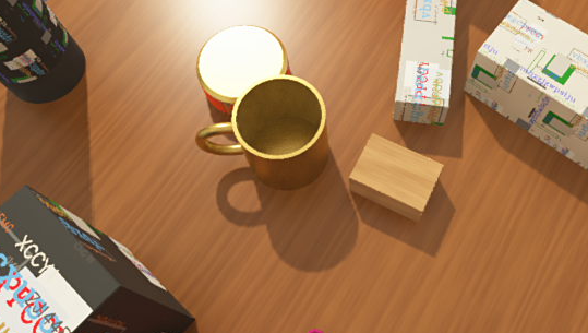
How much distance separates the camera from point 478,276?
1.507 feet

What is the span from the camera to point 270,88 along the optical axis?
0.473 meters

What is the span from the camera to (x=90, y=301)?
1.044 ft

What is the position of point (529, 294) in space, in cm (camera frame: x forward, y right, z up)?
(45.0, 19.3, -10.5)

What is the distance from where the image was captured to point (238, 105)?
0.453m

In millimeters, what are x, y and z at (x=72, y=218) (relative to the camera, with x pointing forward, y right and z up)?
(385, -145, -34)

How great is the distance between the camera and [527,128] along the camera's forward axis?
0.496 meters

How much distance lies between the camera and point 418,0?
0.519 meters

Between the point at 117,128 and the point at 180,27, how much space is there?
0.401 feet

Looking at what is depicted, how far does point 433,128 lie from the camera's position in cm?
51.1

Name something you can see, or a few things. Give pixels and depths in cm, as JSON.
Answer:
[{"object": "mug", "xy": [276, 130], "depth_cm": 52.1}, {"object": "can", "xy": [238, 62], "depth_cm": 51.5}]

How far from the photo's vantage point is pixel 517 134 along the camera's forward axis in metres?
0.501
